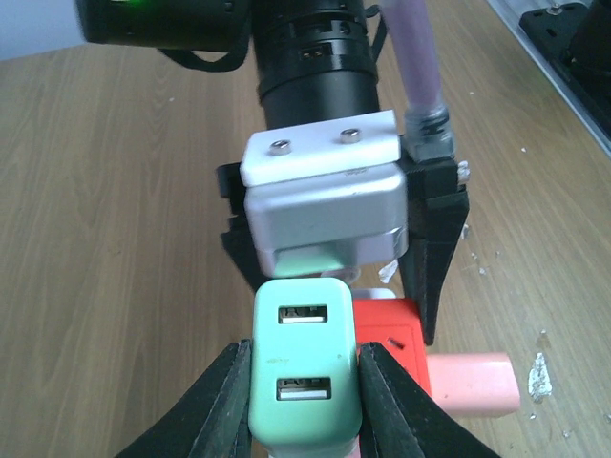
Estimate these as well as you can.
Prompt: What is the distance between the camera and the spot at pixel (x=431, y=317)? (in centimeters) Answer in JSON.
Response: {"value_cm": 17.7}

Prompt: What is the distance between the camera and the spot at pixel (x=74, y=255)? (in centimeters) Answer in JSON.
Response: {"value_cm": 32.9}

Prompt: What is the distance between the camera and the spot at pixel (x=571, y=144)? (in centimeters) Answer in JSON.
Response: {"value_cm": 32.8}

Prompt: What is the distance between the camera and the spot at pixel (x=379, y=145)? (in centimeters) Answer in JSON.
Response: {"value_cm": 10.0}

